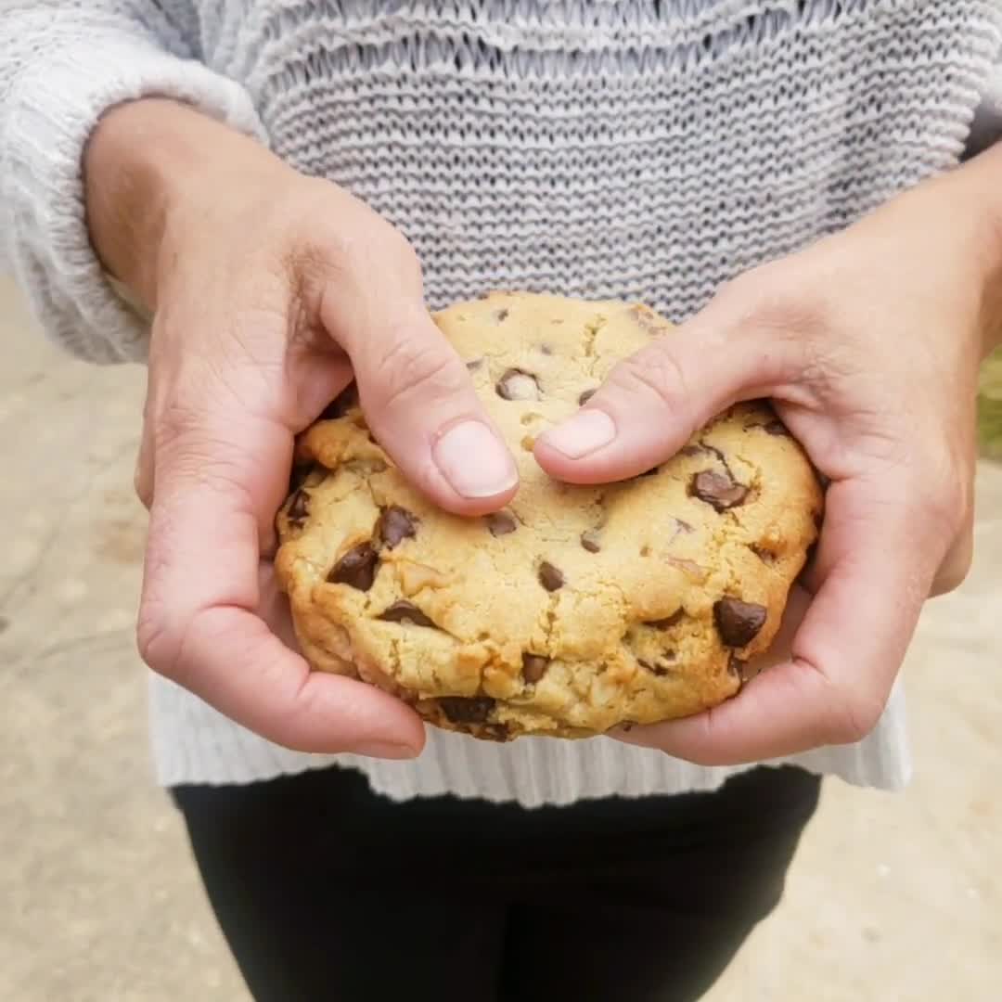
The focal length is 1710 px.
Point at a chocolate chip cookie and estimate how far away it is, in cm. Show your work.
Pixel: (553, 550)
Edges: (276, 566), (814, 530)
Span in pixels = √((814 - 276)² + (566 - 530)²) = 539 px
Real span ≈ 12.3 cm
Depth = focal length × real span / span in pixels = 1710 × 12.3 / 539 = 39.0 cm
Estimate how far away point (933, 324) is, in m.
0.40
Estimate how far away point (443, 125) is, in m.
0.43
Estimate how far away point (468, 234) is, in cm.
44.7
